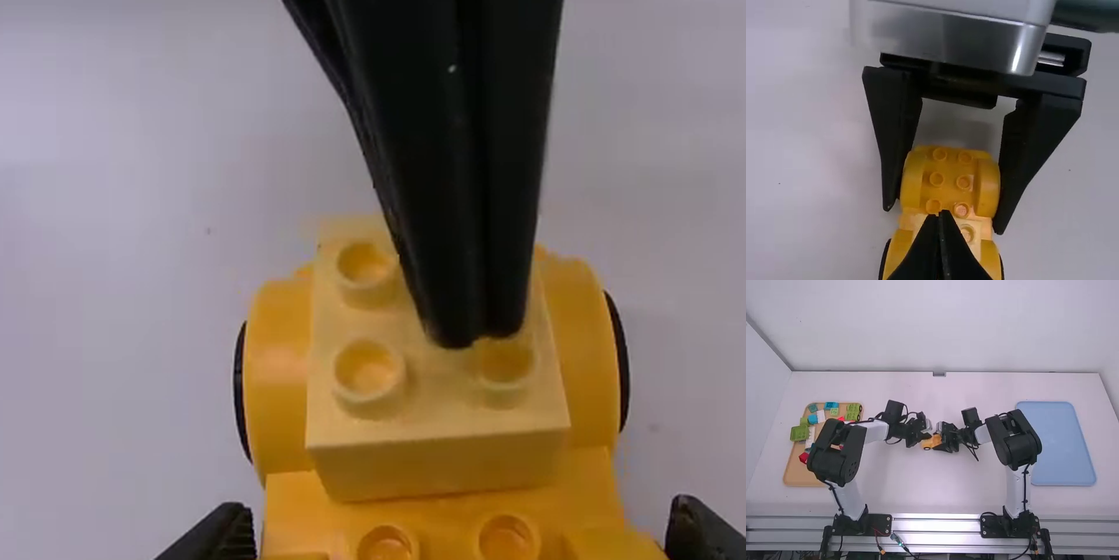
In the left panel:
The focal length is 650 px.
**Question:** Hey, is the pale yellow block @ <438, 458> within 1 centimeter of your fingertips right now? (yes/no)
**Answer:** No.

